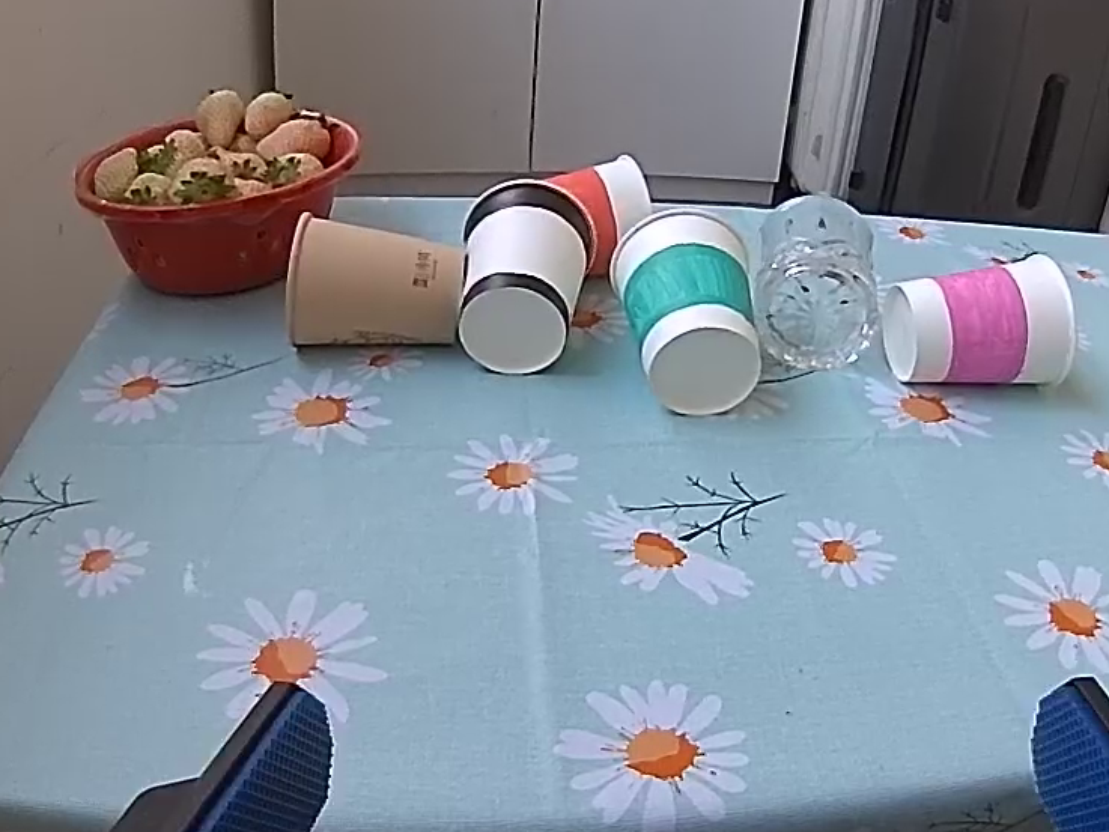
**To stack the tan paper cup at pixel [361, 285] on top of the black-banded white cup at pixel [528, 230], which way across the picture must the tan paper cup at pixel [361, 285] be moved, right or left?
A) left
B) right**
B)

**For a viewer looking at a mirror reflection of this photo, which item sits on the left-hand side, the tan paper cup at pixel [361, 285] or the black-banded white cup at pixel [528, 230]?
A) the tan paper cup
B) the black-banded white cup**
B)

